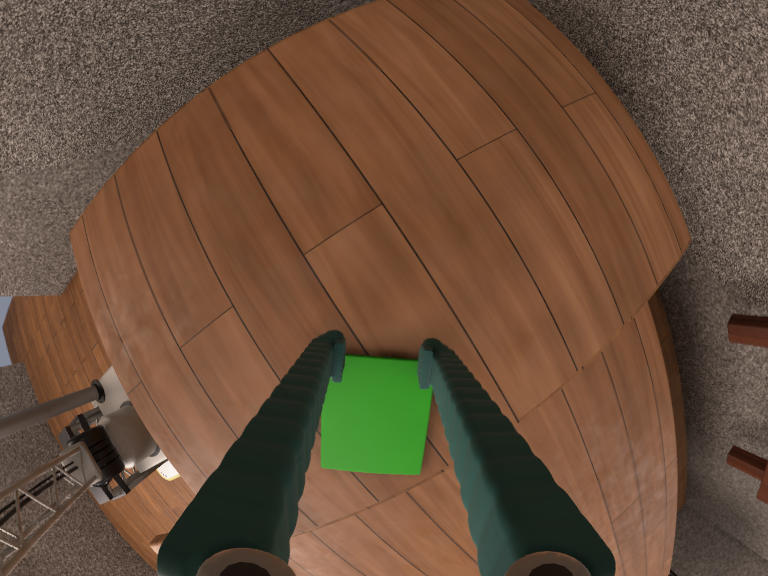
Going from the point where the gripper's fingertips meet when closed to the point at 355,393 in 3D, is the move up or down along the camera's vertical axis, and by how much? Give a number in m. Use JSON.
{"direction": "down", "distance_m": 0.051}

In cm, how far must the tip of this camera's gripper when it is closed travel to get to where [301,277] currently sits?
13.2

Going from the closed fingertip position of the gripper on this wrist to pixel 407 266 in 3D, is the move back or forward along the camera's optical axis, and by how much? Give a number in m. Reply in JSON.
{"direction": "forward", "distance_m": 0.043}

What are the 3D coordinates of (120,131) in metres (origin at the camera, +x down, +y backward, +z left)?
(-0.656, -0.767, 1.104)

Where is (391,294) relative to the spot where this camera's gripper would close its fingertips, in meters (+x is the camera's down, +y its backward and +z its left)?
(-0.064, -0.043, -0.011)

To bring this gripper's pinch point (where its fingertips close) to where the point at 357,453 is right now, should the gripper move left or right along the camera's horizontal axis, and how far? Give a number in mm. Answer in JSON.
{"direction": "left", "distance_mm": 31}

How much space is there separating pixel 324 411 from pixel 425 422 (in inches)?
4.79

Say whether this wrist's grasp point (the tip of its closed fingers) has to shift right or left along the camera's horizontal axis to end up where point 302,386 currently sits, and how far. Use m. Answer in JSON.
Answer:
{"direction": "left", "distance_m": 0.041}

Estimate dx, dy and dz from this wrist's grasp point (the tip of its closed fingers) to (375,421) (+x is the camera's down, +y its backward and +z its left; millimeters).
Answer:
(87, -35, 8)

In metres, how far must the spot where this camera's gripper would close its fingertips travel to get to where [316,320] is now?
0.093

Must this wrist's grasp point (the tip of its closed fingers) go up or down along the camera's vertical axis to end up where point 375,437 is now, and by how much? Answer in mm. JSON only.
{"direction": "down", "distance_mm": 110}

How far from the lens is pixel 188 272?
1.092 feet

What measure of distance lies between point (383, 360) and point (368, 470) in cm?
15.2

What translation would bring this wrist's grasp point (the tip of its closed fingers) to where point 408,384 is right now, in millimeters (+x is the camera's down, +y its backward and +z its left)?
(40, -35, -30)

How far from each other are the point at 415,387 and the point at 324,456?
0.148m

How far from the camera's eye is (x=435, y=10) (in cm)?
33.7

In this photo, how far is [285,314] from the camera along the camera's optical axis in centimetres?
33.5

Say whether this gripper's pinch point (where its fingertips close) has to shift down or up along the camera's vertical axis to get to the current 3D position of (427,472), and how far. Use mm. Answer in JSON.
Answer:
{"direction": "down", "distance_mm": 173}

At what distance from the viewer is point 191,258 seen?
333 millimetres

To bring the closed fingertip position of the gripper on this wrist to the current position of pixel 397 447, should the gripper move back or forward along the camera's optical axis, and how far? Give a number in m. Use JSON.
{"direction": "forward", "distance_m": 0.035}
